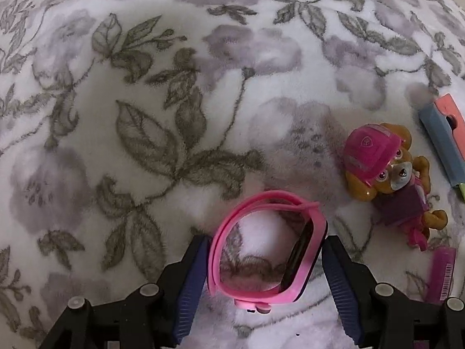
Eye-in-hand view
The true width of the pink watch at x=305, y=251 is 1.9 in.
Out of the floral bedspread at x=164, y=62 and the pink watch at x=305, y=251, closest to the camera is the pink watch.
